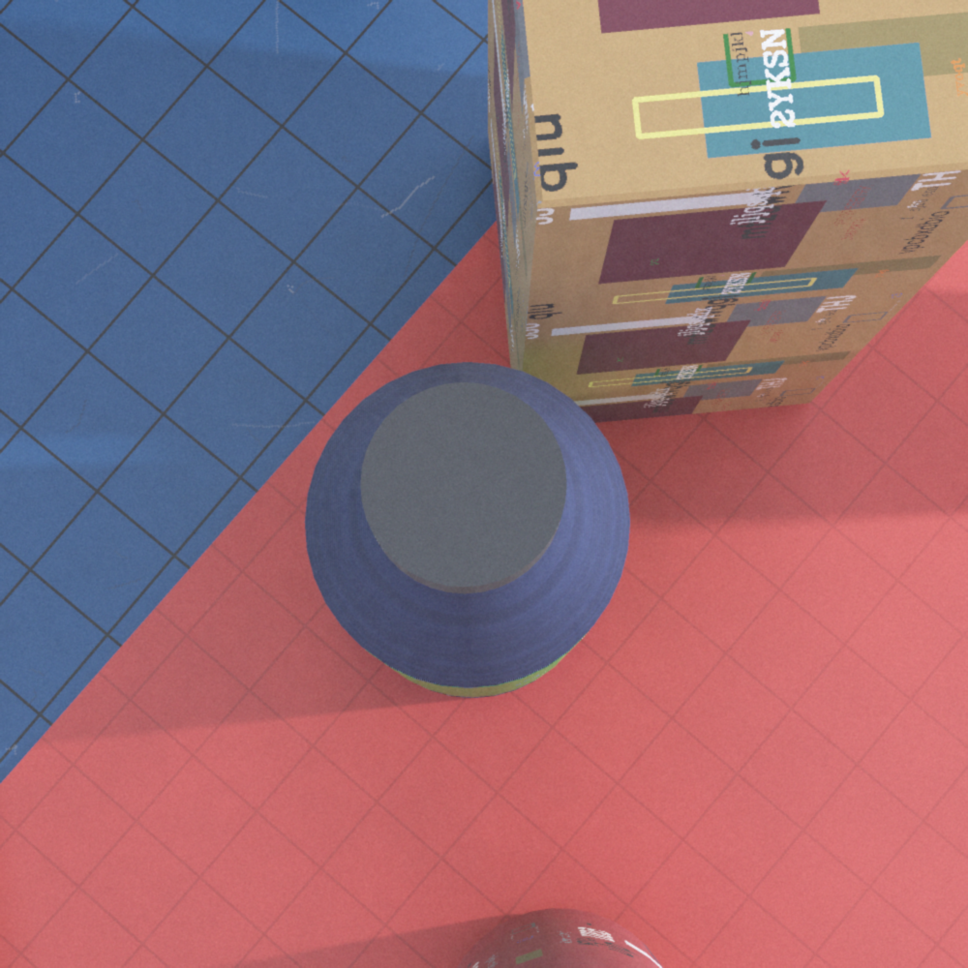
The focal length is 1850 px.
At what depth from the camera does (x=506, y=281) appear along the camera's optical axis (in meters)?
0.403

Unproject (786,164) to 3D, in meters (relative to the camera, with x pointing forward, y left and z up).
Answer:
(0.249, -0.041, 0.043)

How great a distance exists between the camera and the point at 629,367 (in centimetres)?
36.7

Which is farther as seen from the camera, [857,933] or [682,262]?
[857,933]

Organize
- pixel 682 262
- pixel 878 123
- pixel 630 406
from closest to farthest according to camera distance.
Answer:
pixel 878 123
pixel 682 262
pixel 630 406

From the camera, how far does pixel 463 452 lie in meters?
0.269

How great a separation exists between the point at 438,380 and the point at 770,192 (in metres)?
0.078

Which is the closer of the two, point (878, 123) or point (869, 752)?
point (878, 123)

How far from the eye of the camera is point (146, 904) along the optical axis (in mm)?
417

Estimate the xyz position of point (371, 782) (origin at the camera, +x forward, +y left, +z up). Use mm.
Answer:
(420, 26, -68)

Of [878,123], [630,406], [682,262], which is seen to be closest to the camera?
[878,123]

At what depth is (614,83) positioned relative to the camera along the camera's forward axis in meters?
0.250

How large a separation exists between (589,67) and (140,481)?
0.693 ft

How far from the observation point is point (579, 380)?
376 mm

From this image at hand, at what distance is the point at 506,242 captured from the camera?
0.381 metres

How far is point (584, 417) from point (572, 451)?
1.7 cm

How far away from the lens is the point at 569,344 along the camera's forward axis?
33.9 cm

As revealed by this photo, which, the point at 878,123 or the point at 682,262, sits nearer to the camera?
the point at 878,123

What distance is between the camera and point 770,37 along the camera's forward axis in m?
0.251

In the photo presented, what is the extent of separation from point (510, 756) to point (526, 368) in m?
0.105

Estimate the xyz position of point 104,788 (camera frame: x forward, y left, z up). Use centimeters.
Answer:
(42.0, 8.6, -6.9)

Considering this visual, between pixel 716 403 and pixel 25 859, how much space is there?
18.7 centimetres

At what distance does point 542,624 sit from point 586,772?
4.97 inches
